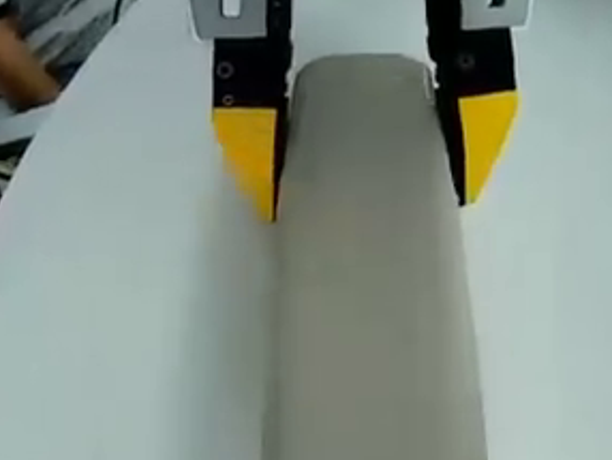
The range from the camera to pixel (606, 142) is 0.224 m.
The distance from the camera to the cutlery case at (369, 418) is 0.094 m.
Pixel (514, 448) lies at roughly 0.132 m from the camera.
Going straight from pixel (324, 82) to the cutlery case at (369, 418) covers 0.128 m.
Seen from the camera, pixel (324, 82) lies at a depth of 0.173 m.
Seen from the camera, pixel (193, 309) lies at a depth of 0.175 m.
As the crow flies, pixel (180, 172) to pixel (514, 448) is 0.193 m.
